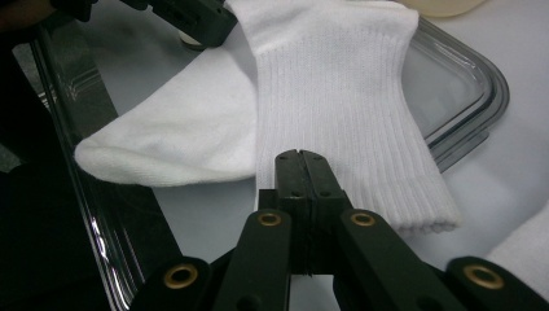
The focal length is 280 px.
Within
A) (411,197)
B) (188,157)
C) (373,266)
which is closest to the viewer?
(373,266)

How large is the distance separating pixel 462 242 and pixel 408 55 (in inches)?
4.03

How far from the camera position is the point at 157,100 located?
0.459 feet

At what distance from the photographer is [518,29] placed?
0.517ft

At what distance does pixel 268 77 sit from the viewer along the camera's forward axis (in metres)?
0.134

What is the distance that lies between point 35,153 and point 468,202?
474 millimetres

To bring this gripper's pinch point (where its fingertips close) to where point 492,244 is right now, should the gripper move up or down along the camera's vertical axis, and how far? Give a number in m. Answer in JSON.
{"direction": "down", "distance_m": 0.027}

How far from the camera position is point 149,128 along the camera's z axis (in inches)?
4.76

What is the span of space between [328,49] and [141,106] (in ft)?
0.307

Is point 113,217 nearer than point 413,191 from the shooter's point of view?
No

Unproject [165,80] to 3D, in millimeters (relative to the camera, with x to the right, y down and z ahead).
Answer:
(-64, -44, 165)

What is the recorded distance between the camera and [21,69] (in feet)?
1.023

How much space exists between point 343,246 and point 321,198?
0.014 m

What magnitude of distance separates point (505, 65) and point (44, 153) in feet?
1.605

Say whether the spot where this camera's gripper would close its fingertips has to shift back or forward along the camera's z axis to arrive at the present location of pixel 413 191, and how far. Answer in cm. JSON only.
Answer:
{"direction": "back", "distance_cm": 2.1}

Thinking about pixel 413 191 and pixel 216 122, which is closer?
pixel 413 191

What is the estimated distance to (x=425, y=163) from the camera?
0.097 m

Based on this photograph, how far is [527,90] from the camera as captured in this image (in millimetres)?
137

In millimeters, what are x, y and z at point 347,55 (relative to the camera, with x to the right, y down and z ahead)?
(34, -46, 128)

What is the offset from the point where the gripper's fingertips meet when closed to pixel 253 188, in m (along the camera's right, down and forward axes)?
(-0.017, 0.007, 0.003)

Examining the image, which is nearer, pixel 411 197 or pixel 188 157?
pixel 411 197

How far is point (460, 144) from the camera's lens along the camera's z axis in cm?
12.5

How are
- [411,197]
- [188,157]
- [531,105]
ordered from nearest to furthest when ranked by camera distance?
1. [411,197]
2. [188,157]
3. [531,105]

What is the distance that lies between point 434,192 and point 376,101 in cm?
4.6

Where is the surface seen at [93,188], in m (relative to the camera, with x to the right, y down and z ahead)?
(-0.085, 0.016, 0.133)

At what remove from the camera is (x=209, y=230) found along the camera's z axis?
119 mm

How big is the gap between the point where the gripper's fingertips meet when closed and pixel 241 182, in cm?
2.3
